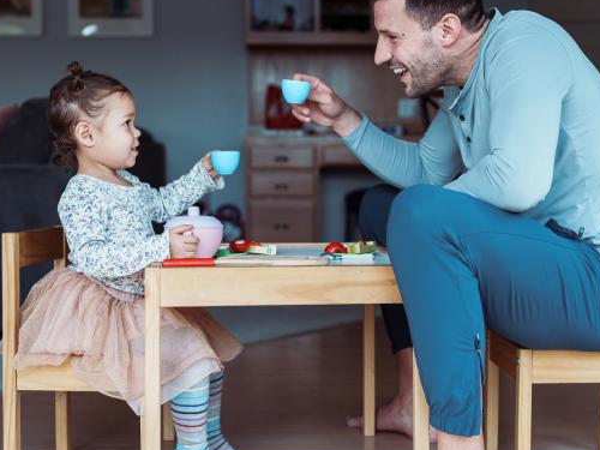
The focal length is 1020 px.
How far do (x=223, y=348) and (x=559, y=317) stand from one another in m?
0.69

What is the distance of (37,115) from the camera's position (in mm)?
4003

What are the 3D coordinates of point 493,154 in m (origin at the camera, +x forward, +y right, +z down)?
(1.69, 0.32, -0.12)

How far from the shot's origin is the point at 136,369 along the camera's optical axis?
5.98 feet

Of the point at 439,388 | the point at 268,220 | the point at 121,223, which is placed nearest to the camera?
the point at 439,388

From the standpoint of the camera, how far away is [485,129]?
1865 millimetres

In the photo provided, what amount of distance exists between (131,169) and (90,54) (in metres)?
2.32

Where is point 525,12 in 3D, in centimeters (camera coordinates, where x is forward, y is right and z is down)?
(185, 41, -38)

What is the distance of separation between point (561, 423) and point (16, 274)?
1368 mm

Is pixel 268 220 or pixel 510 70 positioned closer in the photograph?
pixel 510 70

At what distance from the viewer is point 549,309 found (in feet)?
5.71

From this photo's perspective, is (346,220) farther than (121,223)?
Yes

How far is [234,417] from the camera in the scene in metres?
2.54

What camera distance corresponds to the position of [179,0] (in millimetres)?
6298

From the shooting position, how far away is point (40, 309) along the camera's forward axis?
1886 millimetres

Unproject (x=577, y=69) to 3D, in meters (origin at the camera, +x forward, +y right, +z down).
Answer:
(1.81, 0.49, -0.28)

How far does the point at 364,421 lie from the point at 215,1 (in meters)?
4.40

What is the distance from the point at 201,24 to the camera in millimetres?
6323

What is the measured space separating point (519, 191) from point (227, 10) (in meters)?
4.89

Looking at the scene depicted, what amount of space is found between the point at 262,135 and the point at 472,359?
14.6 feet

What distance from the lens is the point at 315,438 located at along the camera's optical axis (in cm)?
232

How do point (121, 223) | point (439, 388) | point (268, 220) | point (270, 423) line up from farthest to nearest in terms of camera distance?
point (268, 220), point (270, 423), point (121, 223), point (439, 388)

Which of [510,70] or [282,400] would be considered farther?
[282,400]
